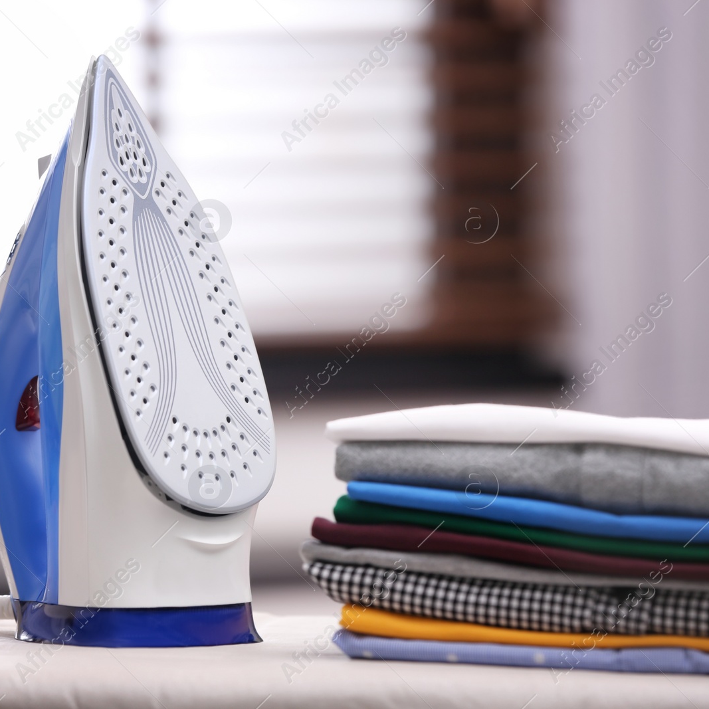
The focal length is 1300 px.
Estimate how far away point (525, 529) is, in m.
0.560
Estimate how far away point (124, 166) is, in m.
0.642
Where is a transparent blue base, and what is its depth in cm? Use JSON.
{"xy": [133, 624], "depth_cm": 60.1}
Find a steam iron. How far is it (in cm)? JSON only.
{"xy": [121, 401], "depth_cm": 59.9}
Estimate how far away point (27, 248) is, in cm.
64.6
